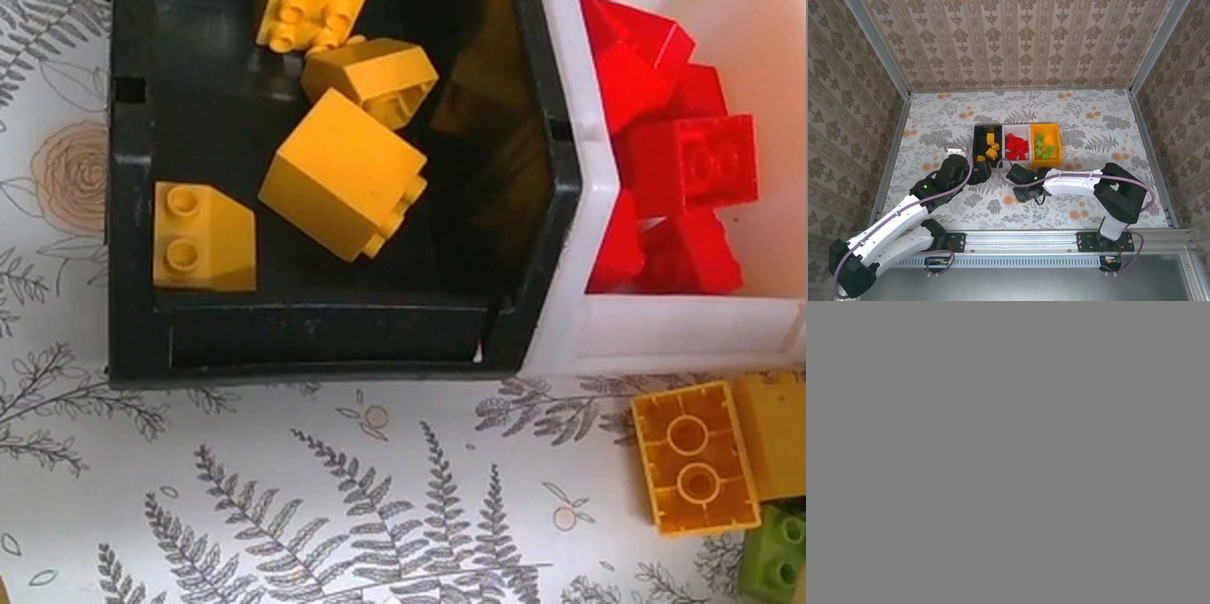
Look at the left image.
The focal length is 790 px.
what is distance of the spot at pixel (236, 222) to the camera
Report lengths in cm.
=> roughly 23.3cm
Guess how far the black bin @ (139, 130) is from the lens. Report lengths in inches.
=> roughly 6.8in
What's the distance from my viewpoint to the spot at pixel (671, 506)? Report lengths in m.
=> roughly 0.264m
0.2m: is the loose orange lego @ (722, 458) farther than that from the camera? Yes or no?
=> yes
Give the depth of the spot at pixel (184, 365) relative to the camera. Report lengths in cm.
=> roughly 20.3cm
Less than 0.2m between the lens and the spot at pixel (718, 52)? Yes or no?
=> no
